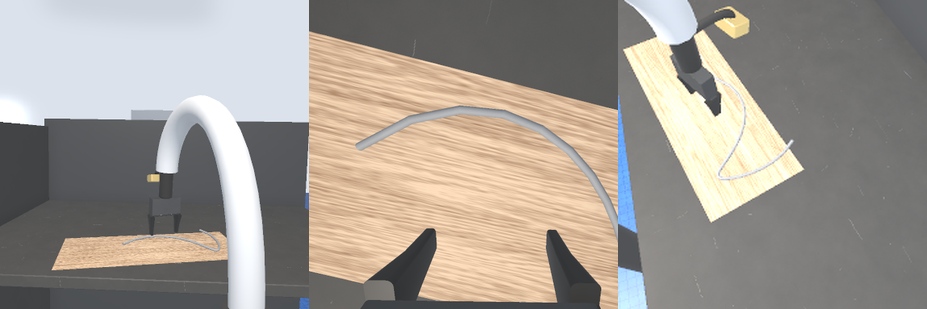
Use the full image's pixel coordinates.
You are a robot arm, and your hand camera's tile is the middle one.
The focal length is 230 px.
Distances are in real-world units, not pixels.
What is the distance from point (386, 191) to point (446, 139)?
0.07m

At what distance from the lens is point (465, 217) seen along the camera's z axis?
197mm

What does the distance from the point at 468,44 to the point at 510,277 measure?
198mm

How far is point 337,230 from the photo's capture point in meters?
0.22

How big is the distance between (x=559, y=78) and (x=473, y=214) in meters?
0.13

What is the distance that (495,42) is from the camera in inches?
6.49

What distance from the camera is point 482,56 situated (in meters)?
0.17

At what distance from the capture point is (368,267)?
0.741 ft

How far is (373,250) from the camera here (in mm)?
221

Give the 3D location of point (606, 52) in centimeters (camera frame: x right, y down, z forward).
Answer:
(10.3, -7.5, 15.0)

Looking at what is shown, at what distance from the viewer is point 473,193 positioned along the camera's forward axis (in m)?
0.19

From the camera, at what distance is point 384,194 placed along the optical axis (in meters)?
0.21

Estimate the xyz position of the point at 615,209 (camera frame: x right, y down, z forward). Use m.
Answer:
(0.125, 0.046, 0.169)

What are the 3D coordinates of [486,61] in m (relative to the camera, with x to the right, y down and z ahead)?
(0.018, -0.069, 0.169)

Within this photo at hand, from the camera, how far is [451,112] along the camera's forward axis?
17.5cm
